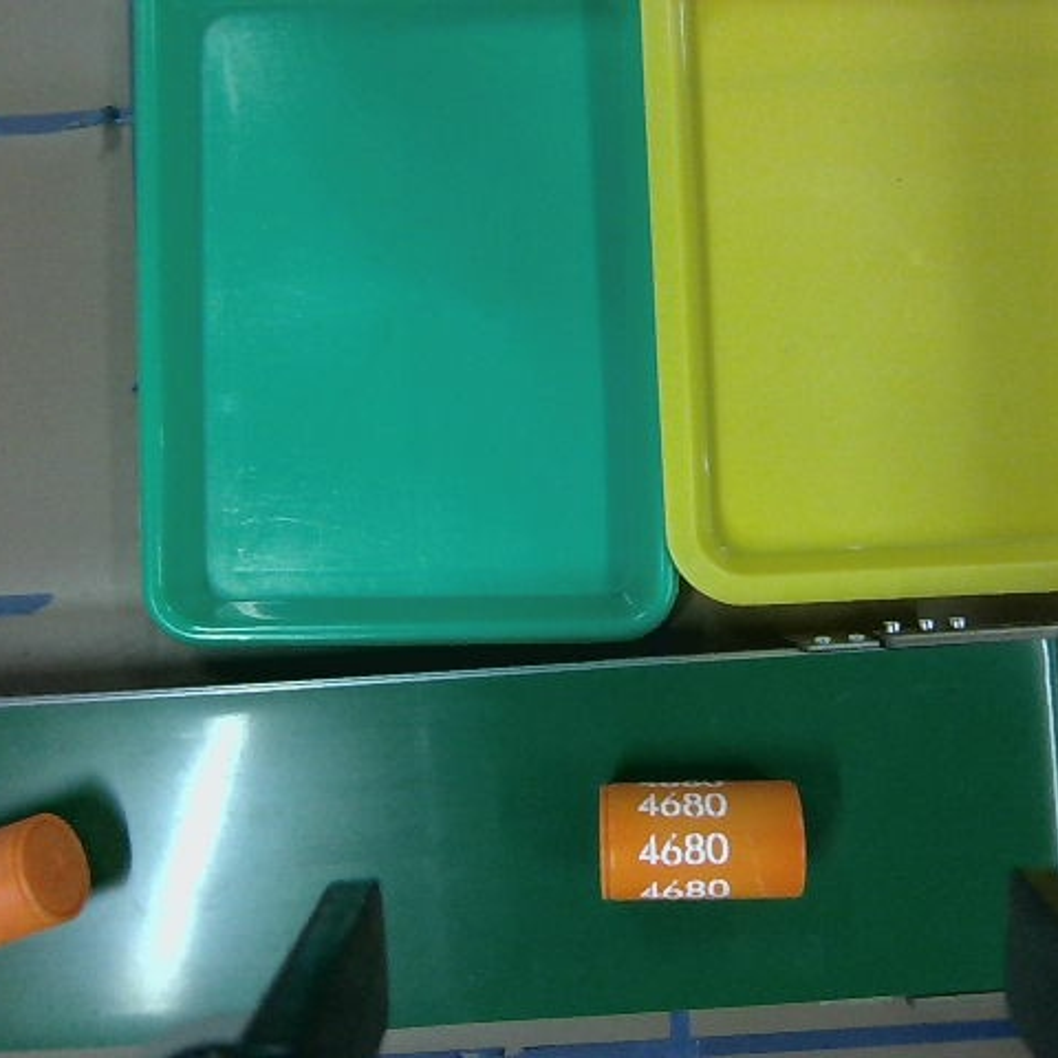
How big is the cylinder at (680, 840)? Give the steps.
Real size ≈ 8.4 cm
Opposite edges: (600, 840), (805, 840)
Size in the image = 805 - 600 = 205 px
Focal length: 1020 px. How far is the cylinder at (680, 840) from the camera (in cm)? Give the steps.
Distance = focal length × real size / size in the image = 1020 × 8.4 / 205 = 41.8 cm
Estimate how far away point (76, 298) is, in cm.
50.9
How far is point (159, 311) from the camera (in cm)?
48.7
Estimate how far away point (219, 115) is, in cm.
50.4
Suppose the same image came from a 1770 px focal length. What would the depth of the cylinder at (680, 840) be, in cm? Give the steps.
Distance = focal length × real size / size in the image = 1770 × 8.4 / 205 = 72.5 cm
